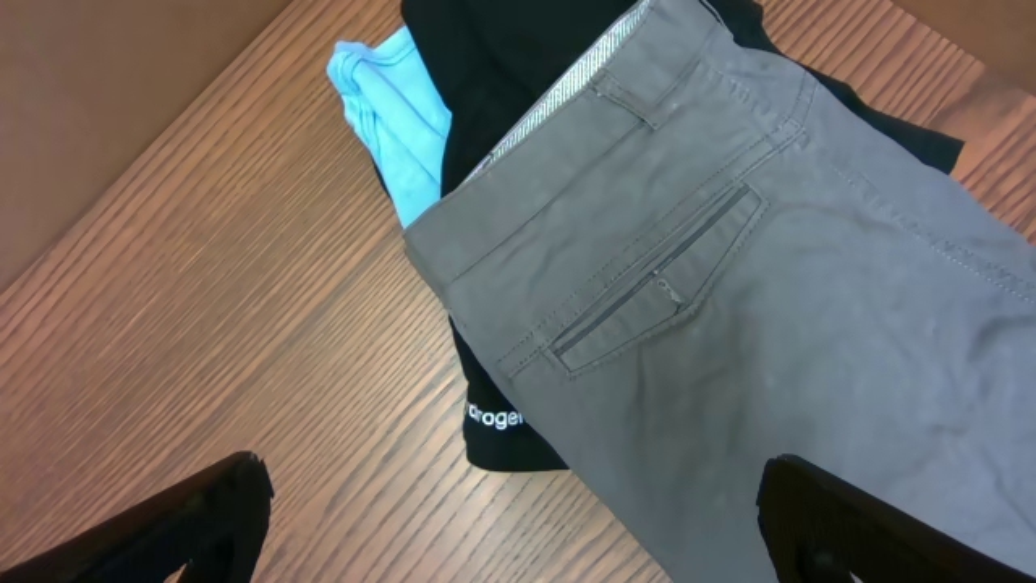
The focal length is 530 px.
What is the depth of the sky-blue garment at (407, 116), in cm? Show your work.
True size ~ 5.5 cm
Edges: (361, 140), (441, 100)
Size in the image = sqrt((441 - 361)**2 + (140 - 100)**2) = 89 px
Distance from the camera = focal length * true size / size in the image = 530 * 5.5 / 89 = 32.8 cm
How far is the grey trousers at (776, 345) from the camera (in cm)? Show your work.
True size ~ 24.6 cm
Edges: (611, 510), (948, 176)
Size in the image = sqrt((948 - 611)**2 + (510 - 176)**2) = 474 px
Distance from the camera = focal length * true size / size in the image = 530 * 24.6 / 474 = 27.5 cm
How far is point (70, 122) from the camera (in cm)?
30.6
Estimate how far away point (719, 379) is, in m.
0.25
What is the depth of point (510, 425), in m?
0.28
